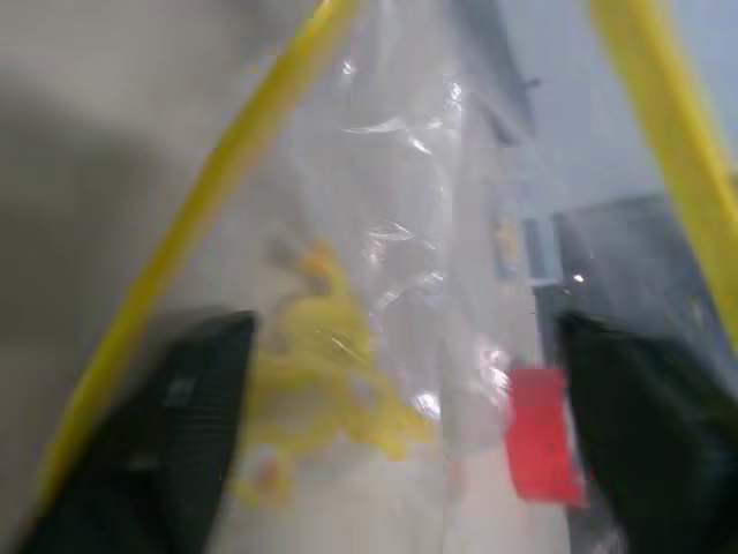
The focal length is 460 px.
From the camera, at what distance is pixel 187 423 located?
0.208 feet

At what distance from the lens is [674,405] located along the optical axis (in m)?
0.064

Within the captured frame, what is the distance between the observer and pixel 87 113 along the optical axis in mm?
82

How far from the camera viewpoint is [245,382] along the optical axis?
8.6 cm

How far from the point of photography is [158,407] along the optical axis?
6.3 cm

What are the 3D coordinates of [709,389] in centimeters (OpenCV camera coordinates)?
(4.9, 1.6, 6.4)

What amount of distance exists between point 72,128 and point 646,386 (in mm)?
104

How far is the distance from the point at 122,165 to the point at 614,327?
0.096m

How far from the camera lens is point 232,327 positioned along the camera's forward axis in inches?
3.19

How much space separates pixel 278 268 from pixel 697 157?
88mm

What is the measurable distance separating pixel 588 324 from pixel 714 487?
3.4 cm

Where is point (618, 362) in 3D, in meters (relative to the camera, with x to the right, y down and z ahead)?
(0.042, 0.014, 0.075)

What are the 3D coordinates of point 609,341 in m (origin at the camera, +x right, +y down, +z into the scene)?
(0.042, 0.011, 0.078)

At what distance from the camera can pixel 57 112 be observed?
78mm

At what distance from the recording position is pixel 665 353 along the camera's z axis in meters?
0.070

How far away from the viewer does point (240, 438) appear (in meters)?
0.085
